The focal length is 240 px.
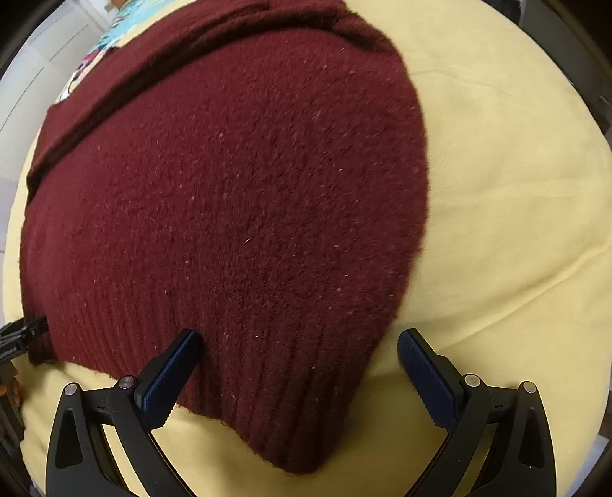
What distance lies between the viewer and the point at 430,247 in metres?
0.09

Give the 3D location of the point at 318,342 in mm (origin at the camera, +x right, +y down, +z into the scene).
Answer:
(7, 34, 95)

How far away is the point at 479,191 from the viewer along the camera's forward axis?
8.6cm

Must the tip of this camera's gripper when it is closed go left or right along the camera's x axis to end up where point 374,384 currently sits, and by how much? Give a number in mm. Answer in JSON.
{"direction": "right", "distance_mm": 32}

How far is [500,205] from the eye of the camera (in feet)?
0.27

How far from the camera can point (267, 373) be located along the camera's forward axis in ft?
0.32

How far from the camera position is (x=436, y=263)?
89 mm

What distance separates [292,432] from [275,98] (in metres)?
0.17

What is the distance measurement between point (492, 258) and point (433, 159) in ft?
0.18

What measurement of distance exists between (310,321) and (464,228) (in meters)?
0.08

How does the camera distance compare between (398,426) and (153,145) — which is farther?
(153,145)

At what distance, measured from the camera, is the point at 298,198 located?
0.10 meters

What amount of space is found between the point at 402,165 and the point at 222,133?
8.9 cm

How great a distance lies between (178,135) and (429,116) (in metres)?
0.14

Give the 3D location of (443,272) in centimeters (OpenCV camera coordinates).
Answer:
(6.1, 0.5, 8.8)

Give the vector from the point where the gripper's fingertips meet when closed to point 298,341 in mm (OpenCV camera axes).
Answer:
(-2, -3, -33)

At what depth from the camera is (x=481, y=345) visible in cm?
8.2

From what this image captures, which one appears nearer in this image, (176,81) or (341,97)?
(341,97)

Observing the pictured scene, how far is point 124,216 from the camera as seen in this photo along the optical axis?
0.11 meters

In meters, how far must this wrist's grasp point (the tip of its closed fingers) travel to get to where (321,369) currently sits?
0.04

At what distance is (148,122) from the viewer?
0.12 meters

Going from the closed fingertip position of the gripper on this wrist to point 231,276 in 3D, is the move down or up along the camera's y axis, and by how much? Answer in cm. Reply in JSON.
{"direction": "up", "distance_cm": 3.0}

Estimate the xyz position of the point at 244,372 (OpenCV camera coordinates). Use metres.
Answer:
(-0.027, 0.052, 0.100)

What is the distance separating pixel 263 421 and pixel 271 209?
10.1 centimetres
